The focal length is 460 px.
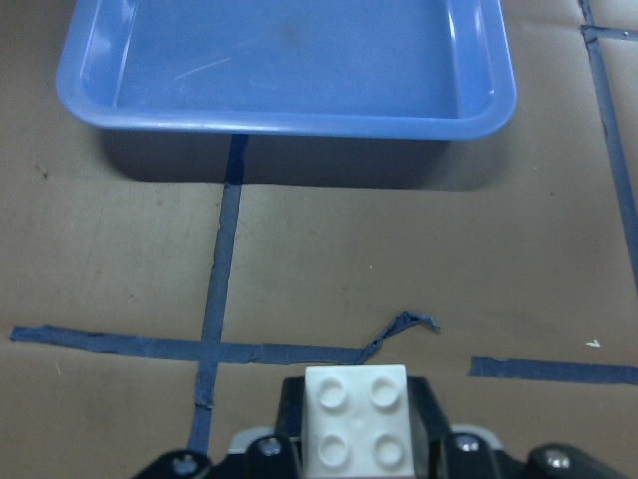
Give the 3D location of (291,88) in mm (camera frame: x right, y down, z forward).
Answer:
(-19, -99, 303)

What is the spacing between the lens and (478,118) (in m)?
0.261

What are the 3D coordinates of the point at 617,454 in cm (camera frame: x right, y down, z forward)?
(14.9, 10.8, 23.0)

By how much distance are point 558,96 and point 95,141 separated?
30.2 centimetres

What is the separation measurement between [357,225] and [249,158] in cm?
7.8

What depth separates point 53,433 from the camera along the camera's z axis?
0.728ft

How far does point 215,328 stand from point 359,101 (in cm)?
16.9

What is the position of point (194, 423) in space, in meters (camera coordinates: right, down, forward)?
(-0.061, 0.090, 0.226)

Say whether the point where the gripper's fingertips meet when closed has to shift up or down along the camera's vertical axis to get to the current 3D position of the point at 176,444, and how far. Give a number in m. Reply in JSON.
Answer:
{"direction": "down", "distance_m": 0.041}

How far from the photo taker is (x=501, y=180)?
286 mm

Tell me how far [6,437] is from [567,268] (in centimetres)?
30.6

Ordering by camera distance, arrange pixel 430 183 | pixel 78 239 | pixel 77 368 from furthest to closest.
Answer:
1. pixel 430 183
2. pixel 78 239
3. pixel 77 368

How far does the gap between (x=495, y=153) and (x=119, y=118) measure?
224 mm

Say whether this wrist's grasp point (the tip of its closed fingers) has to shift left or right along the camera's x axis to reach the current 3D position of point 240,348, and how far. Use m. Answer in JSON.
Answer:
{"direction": "left", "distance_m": 0.053}

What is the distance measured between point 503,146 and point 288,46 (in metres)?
0.158

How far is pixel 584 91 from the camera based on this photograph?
31.6 cm

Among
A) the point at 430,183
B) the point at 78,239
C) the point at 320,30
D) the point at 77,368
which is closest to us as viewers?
the point at 77,368

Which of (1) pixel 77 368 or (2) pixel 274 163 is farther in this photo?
(2) pixel 274 163

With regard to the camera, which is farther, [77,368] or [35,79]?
[35,79]

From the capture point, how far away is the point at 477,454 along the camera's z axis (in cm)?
10.8

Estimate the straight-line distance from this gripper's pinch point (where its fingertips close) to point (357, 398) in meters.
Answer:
0.014

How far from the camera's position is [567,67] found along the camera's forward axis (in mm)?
323

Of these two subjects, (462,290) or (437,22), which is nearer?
(462,290)

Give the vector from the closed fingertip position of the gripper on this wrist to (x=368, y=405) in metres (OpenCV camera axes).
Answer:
(0.003, -0.005, -0.014)

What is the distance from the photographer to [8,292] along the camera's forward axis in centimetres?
24.6

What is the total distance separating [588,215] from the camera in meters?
0.280

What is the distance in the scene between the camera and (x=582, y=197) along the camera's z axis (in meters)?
0.284
